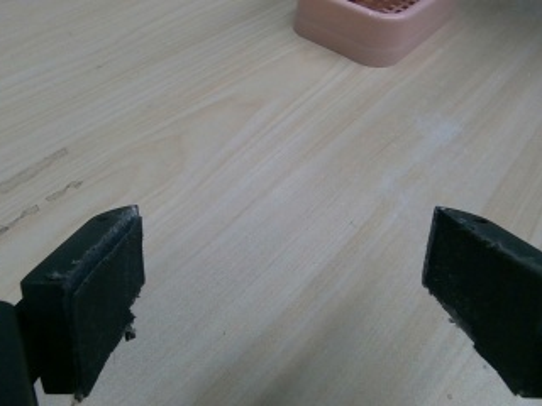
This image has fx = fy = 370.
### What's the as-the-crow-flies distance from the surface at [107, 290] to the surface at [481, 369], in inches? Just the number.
5.8

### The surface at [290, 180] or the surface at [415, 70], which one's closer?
surface at [290, 180]

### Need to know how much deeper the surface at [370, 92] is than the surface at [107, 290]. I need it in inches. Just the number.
6.6

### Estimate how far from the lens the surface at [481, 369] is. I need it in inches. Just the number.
5.8

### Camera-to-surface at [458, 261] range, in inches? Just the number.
3.5

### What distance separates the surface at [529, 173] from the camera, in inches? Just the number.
8.3

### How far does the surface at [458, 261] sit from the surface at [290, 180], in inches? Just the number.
4.6

